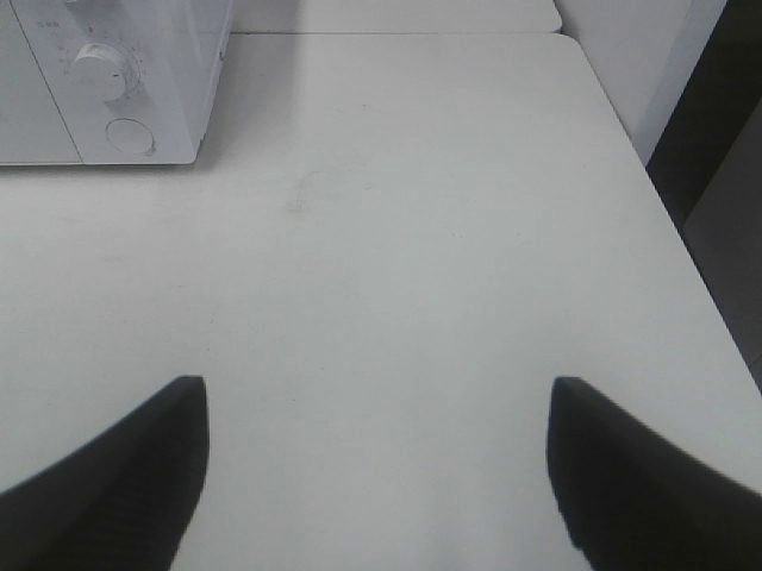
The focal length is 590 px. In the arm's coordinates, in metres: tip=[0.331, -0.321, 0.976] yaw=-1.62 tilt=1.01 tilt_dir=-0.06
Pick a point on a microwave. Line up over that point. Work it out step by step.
Microwave: at (120, 71)
Where the gripper would land: below the image
Offset right in the image ≈ -0.175 m
Offset up in the image ≈ 0.315 m
Image right, in the arm's axes = (cos(yaw), sin(yaw)) = (cos(-1.62), sin(-1.62)) = (-0.049, -0.999)
Image up, in the arm's axes = (-sin(yaw), cos(yaw)) = (0.999, -0.049)
Move = offset right × image right + offset up × image up = -0.175 × (-0.049, -0.999) + 0.315 × (0.999, -0.049) = (0.323, 0.159) m
Goal = tip + move = (0.331, -0.321) + (0.323, 0.159) = (0.654, -0.162) m
Length of the move = √(0.323² + 0.159²) = 0.360 m
Lined up before moving (within 0.02 m)? 0.360 ≥ 0.02, so no
